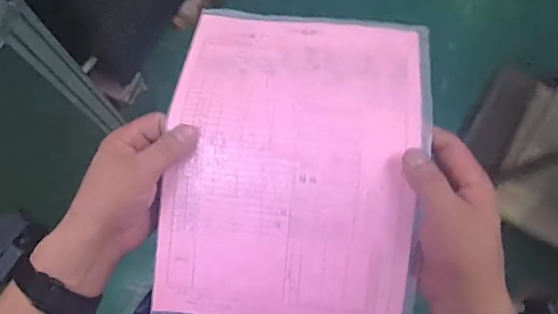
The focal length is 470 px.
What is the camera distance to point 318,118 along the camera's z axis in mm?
400

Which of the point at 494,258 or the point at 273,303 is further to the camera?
the point at 273,303

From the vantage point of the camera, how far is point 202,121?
405mm

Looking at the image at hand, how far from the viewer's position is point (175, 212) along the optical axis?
1.339 feet

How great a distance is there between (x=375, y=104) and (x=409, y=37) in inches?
3.56

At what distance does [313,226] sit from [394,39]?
195 millimetres

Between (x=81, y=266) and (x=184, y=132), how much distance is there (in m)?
0.138

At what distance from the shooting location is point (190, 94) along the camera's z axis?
416 mm

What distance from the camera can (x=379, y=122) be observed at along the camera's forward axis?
1.302 feet

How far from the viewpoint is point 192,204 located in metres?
0.408

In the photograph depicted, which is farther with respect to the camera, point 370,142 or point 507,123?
point 507,123

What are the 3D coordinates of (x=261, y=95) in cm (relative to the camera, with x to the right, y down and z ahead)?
(-1.5, -5.4, 41.6)

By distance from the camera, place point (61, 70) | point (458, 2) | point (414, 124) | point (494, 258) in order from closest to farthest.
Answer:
1. point (494, 258)
2. point (414, 124)
3. point (61, 70)
4. point (458, 2)

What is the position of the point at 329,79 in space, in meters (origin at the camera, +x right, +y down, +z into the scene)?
(0.044, -0.067, 0.419)

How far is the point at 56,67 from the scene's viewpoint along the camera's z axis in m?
0.756

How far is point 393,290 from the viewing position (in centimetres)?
39.3

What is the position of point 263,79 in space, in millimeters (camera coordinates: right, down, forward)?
(-14, -70, 425)

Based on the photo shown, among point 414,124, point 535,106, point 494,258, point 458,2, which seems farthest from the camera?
point 458,2

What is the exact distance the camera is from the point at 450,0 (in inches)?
71.50

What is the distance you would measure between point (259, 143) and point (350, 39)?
139mm

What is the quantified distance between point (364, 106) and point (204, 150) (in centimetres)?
14.1

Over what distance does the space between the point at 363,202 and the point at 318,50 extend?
0.152 metres
